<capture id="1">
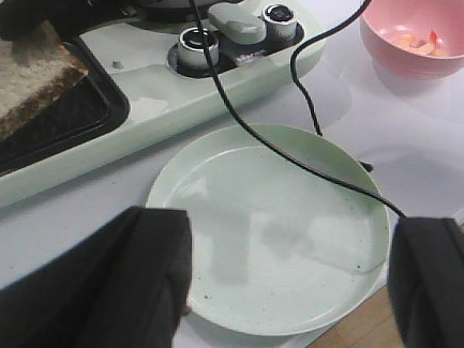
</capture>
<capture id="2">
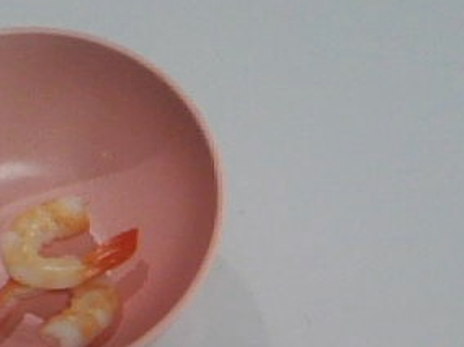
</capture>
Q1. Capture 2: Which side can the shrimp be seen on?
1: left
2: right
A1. 1: left

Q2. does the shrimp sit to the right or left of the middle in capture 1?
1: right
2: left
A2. 1: right

